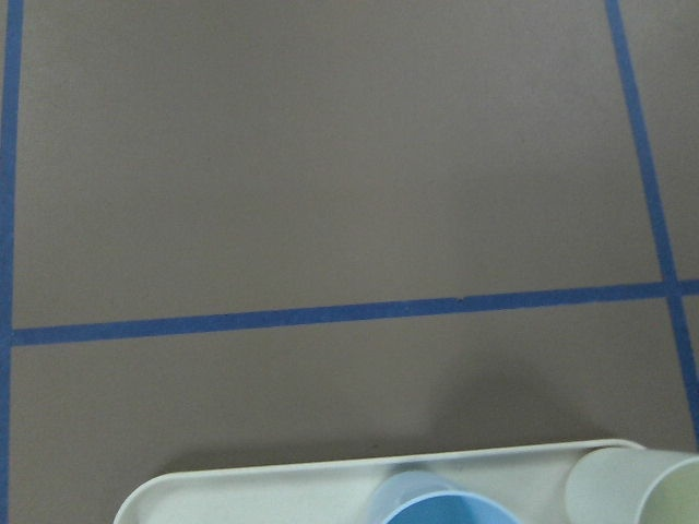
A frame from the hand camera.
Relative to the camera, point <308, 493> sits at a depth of 281 mm.
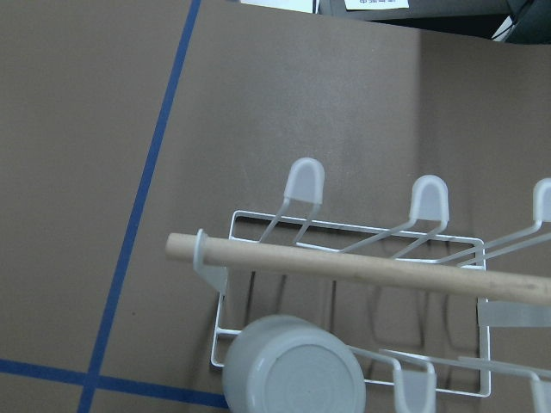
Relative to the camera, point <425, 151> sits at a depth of 398 mm.
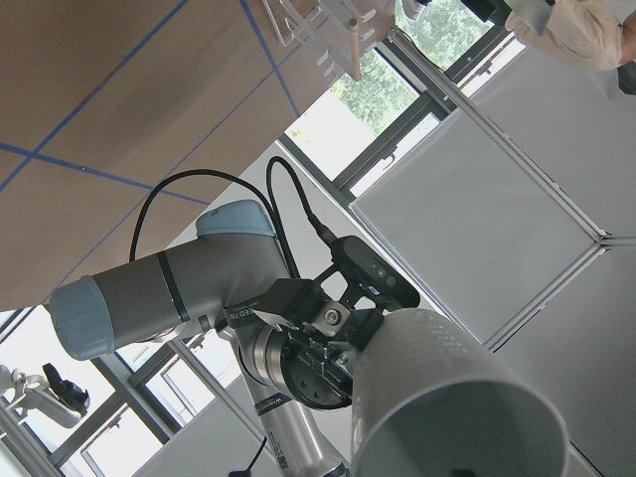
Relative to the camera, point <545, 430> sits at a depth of 189 mm.
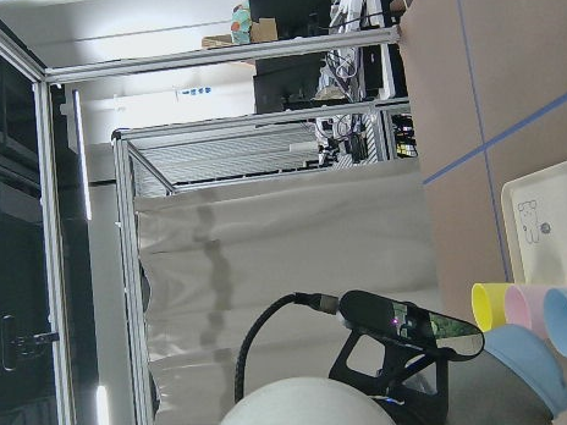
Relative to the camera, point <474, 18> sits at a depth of 984 mm.
